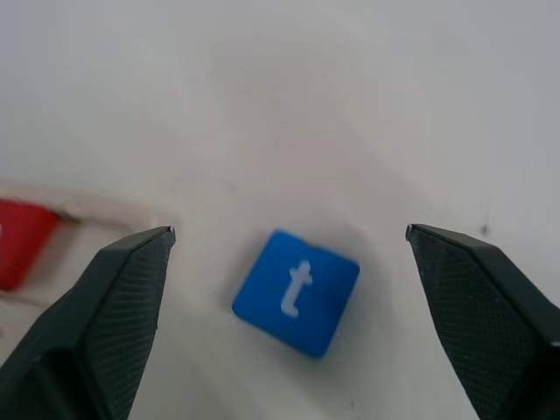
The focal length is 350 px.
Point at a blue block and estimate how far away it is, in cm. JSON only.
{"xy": [296, 290], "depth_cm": 11.5}
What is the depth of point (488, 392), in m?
0.07
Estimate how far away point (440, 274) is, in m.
0.09
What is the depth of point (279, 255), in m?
0.12
